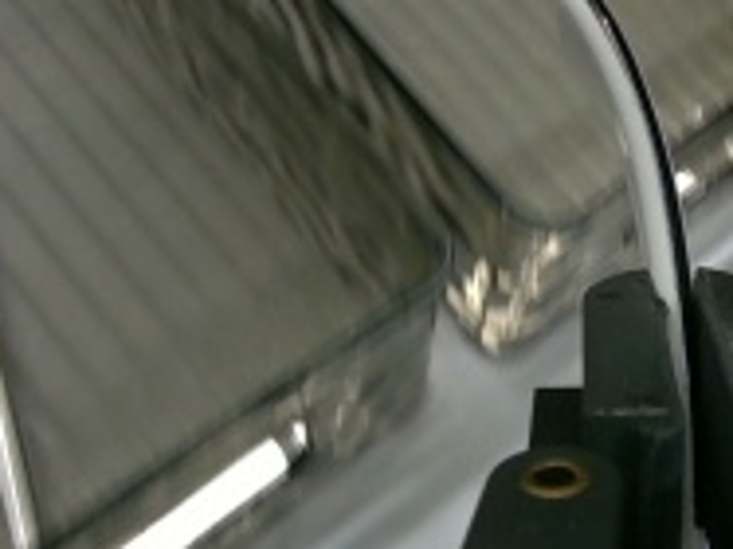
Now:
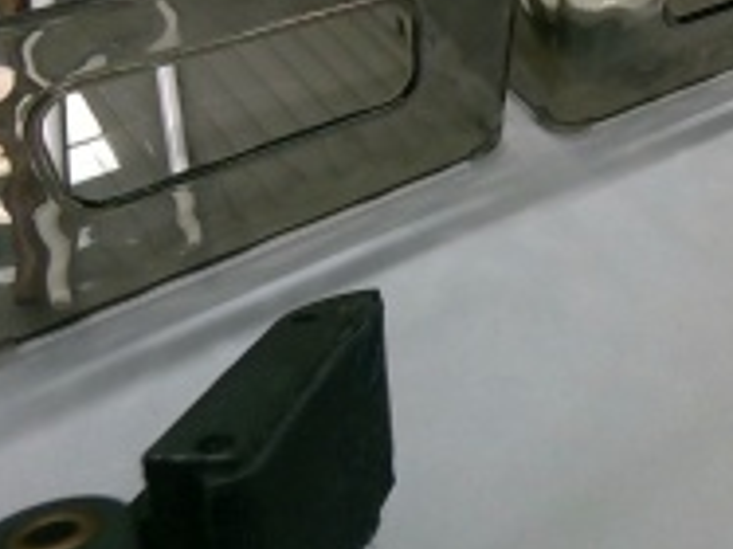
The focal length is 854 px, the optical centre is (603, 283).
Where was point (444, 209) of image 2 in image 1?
[364, 511]
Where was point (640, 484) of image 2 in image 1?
out of view
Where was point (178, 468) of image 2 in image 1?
on the gripper
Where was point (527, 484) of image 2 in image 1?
out of view
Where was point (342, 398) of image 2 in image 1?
on the gripper
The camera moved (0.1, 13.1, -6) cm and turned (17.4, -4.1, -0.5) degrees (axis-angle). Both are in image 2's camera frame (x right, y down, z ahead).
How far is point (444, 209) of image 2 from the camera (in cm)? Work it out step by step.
Match in image 1: (364, 511)
Lens distortion: small
Without the rotation = (364, 511) rotated by (-17.4, 4.1, 0.5) degrees = (397, 814)
Shift in y = 814 - 209 = 605 px
Pixels from centre = 814 - 283 = 531 px
Depth = (focal length · move down - pixels from centre · move ahead) / shift = (854 · 13.1 - 531 · (-6)) / 605 = (11187.4 - (-3186)) / 605 = 14373.4 / 605 = 23.8 cm
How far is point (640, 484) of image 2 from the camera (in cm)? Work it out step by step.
Match in image 1: out of view, so can't triangulate
Estimated depth ≈ 19.2 cm
